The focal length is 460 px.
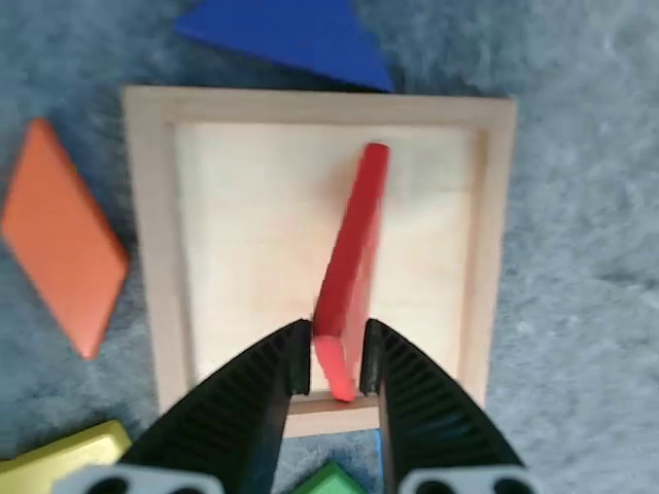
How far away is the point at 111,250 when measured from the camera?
0.141 m

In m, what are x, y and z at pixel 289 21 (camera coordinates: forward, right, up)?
(0.136, -0.015, 0.066)

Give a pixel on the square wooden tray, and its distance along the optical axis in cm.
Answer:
[154,257], 14.5 cm

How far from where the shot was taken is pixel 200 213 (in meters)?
0.148

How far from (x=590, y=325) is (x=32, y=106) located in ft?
0.707

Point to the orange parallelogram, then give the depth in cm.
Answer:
[62, 238], 13.7 cm

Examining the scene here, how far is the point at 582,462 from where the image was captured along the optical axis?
21.4 centimetres

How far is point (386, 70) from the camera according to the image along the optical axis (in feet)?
0.495

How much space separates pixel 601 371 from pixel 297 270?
0.142 metres

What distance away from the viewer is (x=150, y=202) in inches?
5.56

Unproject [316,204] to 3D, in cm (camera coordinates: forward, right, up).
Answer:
(15.6, -0.8, 1.4)

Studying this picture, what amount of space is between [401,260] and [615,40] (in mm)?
108

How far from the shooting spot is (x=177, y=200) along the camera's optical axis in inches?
5.70

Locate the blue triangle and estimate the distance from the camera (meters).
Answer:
[284,31], 0.136 meters

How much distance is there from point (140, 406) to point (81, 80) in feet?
0.357

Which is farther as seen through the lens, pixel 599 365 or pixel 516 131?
pixel 599 365

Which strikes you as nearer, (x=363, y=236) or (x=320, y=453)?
(x=363, y=236)

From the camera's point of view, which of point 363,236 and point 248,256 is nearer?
point 363,236

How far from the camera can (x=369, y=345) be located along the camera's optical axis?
0.116m

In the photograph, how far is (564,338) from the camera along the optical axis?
194mm
